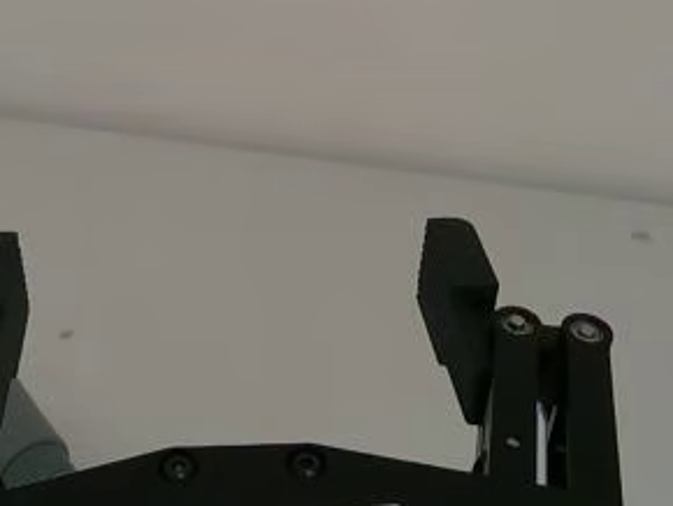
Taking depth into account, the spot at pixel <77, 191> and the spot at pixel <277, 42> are 0.115 m apart.
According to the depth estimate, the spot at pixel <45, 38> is 0.421 m from the camera.
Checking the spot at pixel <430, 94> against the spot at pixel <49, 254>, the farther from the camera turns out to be the spot at pixel <430, 94>.
